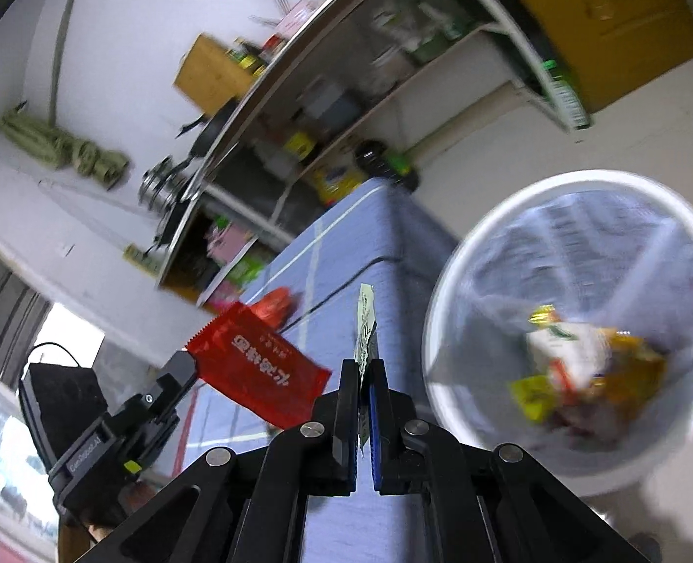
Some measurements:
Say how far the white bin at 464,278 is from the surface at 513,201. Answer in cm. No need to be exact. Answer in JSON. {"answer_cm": 8}
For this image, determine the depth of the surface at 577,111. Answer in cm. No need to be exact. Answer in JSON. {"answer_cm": 58}
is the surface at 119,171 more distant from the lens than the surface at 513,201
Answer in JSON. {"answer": true}
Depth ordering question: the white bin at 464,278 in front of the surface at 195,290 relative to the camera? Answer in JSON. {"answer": true}
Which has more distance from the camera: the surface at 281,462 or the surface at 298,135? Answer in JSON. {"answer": "surface at 298,135"}
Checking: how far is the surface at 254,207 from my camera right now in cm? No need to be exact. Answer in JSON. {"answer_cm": 105}
